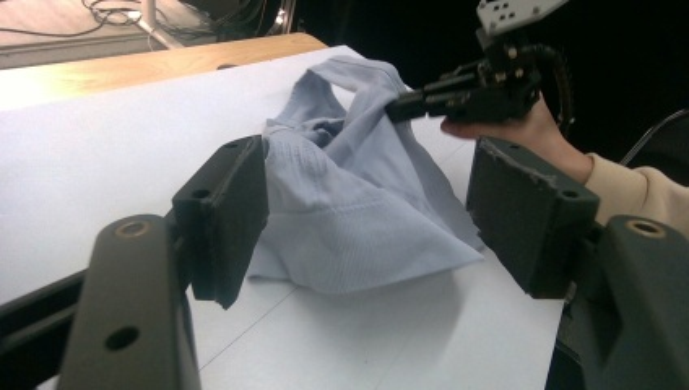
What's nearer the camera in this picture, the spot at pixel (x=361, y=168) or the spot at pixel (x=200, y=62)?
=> spot at pixel (x=361, y=168)
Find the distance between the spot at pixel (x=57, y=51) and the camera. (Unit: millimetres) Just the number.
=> 1452
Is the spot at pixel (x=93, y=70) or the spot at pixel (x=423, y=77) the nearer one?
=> spot at pixel (x=93, y=70)
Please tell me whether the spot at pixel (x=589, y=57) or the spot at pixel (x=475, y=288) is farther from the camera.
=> spot at pixel (x=589, y=57)
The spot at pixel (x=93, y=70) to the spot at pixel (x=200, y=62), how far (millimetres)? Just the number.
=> 137
